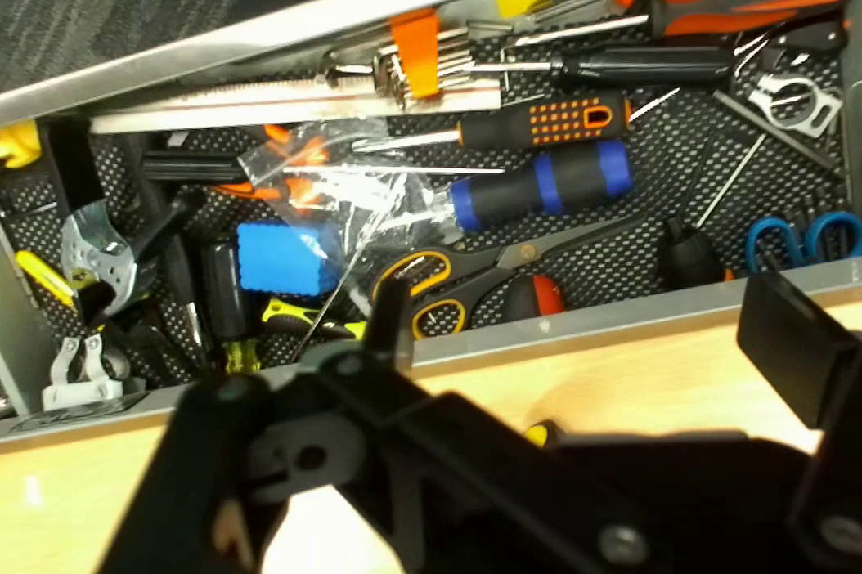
Prompt: What's the blue block's width?
Response: Approx. 4.6 centimeters.

Prompt: Give me the range from the camera to the blue block.
Response: Approx. 39.1 centimeters.

Prompt: How long is it, the blue block?
Response: Approx. 7.0 centimeters.

